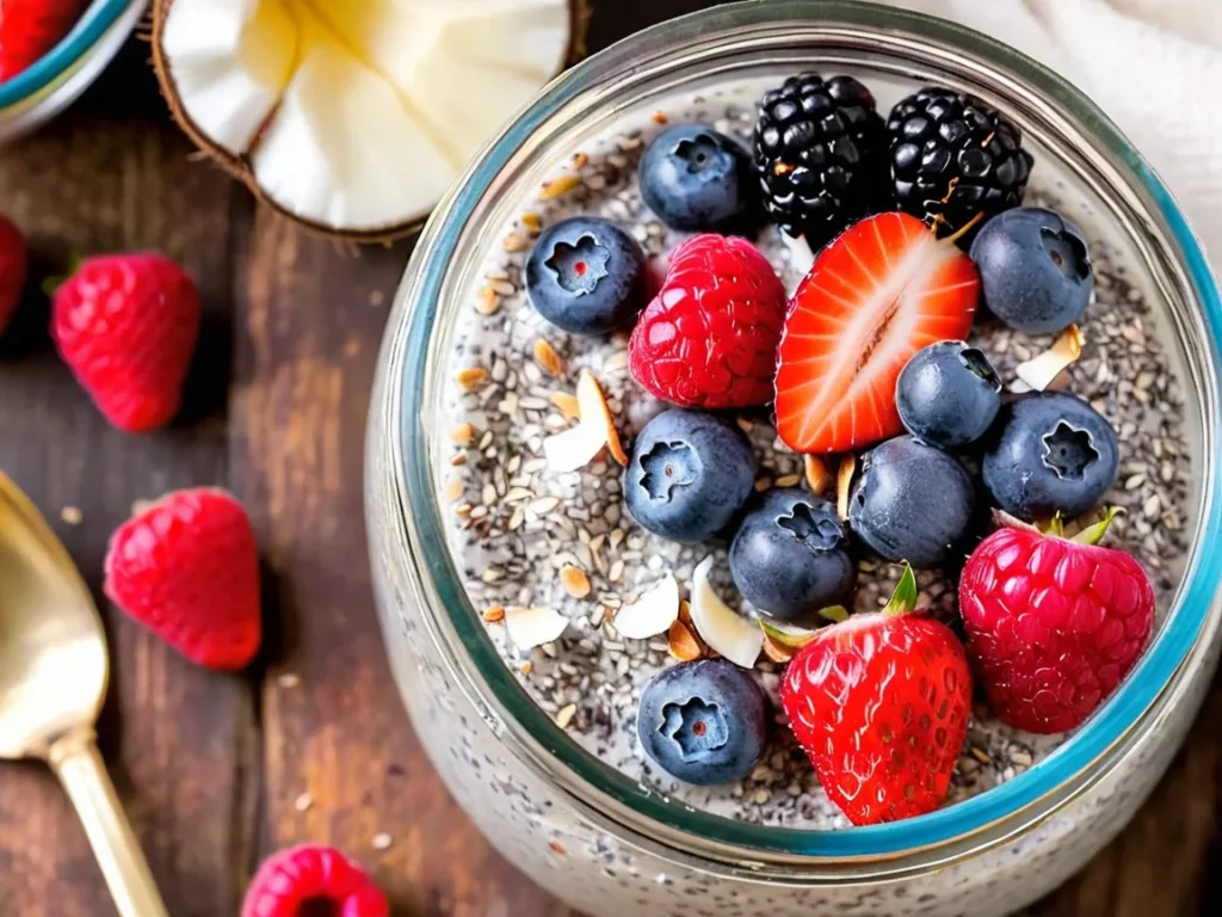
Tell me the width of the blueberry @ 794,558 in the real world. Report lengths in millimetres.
14 millimeters

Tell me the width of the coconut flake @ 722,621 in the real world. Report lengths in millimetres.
5 millimeters

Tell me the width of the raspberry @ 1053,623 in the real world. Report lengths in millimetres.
22 millimeters

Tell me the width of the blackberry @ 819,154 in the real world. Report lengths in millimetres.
15 millimeters

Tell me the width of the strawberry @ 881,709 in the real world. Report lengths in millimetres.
21 millimeters

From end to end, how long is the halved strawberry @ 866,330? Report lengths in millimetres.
31 millimeters

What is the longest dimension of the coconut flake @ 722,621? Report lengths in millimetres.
13 millimeters

